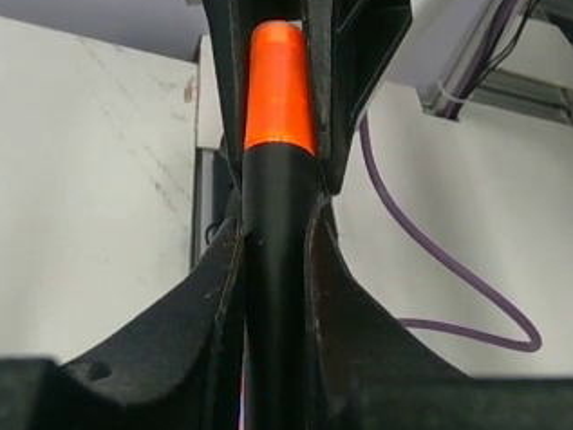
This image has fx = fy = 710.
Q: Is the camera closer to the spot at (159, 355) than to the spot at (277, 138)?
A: yes
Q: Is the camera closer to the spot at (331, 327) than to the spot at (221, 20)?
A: yes
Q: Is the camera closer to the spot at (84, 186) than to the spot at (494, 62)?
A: yes
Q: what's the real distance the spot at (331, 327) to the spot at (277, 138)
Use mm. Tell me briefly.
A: I'd say 72 millimetres.
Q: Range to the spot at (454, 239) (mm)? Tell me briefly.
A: Around 690 millimetres.
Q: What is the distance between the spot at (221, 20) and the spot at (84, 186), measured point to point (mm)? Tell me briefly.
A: I'd say 443 millimetres.
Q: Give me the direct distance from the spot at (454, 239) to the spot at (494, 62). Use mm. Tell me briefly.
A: I'd say 238 millimetres.
